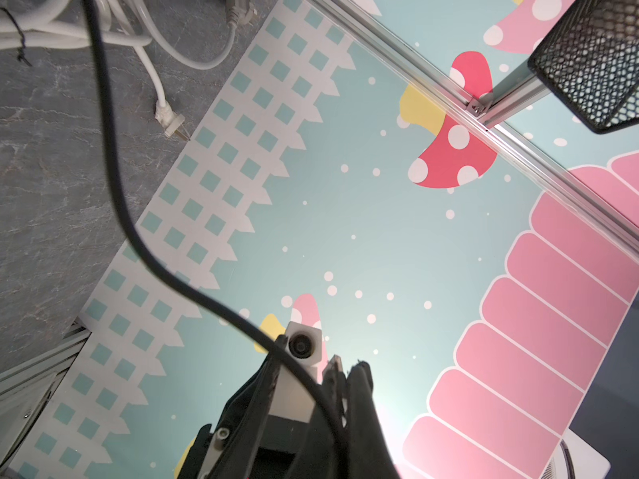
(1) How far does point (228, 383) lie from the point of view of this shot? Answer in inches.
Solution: Approx. 21.2 in
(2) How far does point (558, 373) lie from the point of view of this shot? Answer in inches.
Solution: Approx. 21.2 in
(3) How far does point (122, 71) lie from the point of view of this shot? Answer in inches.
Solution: Approx. 11.5 in
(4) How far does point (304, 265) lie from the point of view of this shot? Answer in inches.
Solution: Approx. 20.9 in
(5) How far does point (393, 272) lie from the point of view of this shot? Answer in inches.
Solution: Approx. 20.9 in
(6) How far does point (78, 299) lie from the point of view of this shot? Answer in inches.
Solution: Approx. 17.6 in
